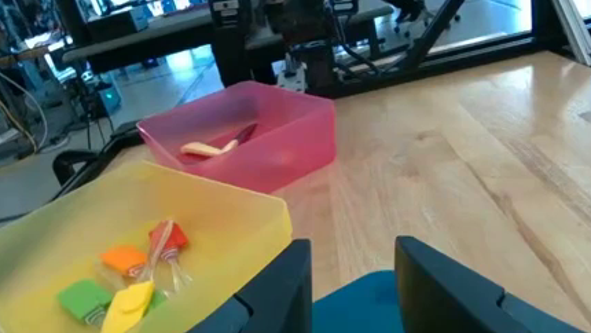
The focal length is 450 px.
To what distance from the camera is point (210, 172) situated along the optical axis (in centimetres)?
45.4

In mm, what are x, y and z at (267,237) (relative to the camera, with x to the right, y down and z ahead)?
(-18, 47, 293)

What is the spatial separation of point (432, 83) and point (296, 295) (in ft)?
2.225

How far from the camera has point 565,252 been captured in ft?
0.966

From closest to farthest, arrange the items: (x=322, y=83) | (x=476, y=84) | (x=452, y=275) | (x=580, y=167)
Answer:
(x=452, y=275)
(x=580, y=167)
(x=476, y=84)
(x=322, y=83)

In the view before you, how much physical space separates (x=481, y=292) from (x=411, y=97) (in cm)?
61.5

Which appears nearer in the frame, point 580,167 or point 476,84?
point 580,167

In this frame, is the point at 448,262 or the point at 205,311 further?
the point at 205,311

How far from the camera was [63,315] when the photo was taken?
1.249ft

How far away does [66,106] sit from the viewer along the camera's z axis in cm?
497.1

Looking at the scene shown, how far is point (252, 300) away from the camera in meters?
0.072

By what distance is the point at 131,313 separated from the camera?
1.156ft

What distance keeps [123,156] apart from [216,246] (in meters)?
0.449

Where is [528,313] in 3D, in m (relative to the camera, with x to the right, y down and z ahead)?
(0.035, 0.022, 0.066)

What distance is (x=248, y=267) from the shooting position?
28.5 cm

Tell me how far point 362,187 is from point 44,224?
316 millimetres

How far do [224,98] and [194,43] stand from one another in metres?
0.550

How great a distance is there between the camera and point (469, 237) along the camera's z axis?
33.3 cm

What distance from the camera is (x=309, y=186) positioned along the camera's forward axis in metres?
0.485

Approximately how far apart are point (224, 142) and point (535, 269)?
53.7 cm

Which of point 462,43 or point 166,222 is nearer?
point 166,222

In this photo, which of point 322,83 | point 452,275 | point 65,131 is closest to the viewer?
point 452,275

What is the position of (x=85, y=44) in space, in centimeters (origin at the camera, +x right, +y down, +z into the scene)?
(-57.8, -33.5, 124.2)
